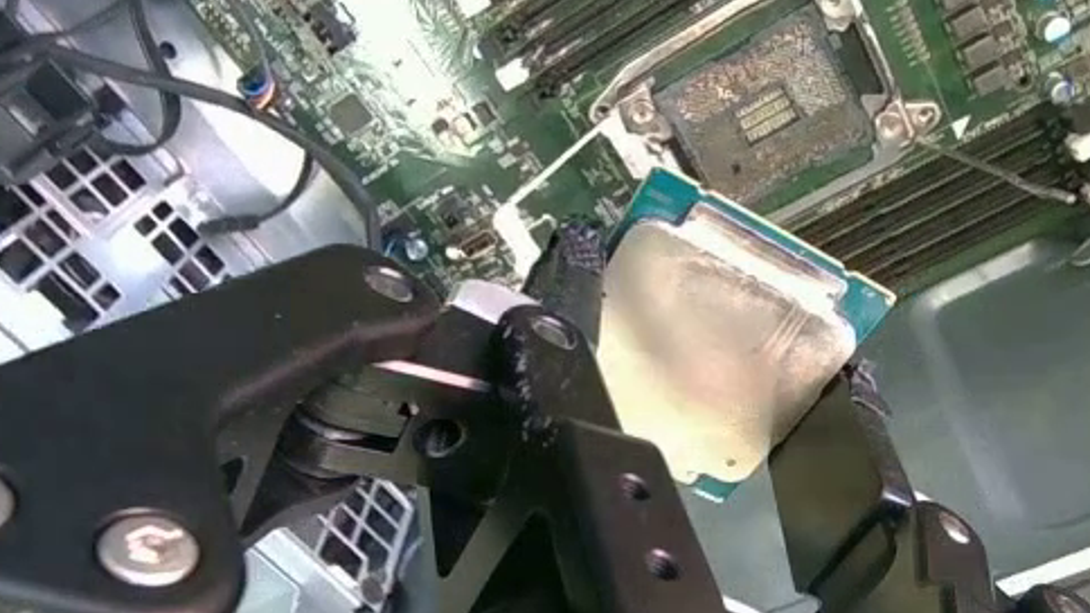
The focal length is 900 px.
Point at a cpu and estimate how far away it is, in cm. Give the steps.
Pixel: (708, 343)
Edge pixels: (602, 277), (811, 403)
Size in the image = sqrt((811 - 602)^2 + (403 - 277)^2) = 244 px
Actual size ≈ 4.1 cm
Depth = focal length * actual size / size in the image = 900 * 4.1 / 244 = 15.1 cm
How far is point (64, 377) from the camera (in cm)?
6.9
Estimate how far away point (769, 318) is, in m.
0.141
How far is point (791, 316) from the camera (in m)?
0.140
